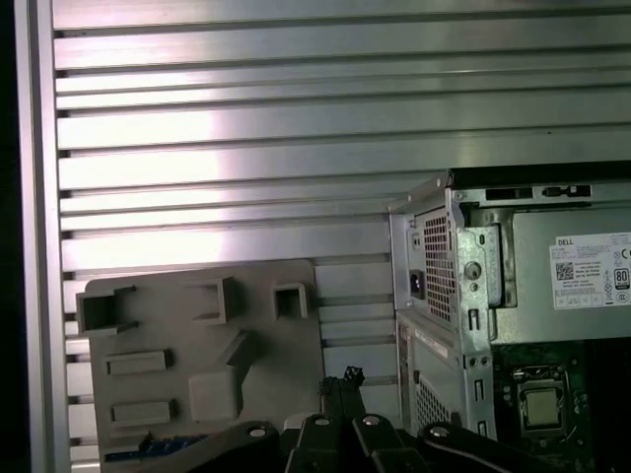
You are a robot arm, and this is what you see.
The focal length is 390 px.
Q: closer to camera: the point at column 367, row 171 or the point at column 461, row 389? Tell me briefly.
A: Going with the point at column 461, row 389.
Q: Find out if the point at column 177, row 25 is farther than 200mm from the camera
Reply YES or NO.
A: YES
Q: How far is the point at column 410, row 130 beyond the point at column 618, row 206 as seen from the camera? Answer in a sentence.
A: The point at column 410, row 130 sits 160mm further back.
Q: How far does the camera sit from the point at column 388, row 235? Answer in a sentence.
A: The camera is 380mm from the point at column 388, row 235.
